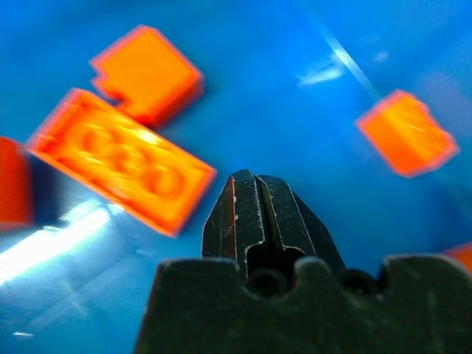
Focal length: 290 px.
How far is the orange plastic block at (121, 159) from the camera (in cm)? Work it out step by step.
Actual size ≈ 2.9 cm
Opposite edges: (101, 193), (142, 126)
Size in pixels = √((142 − 101)² + (193 − 126)²) = 79 px
Distance from the camera = focal length × actual size ÷ size in pixels = 290 × 2.9 ÷ 79 = 10.6 cm
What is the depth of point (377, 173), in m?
0.129
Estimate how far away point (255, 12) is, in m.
0.145
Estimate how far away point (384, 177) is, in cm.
12.9
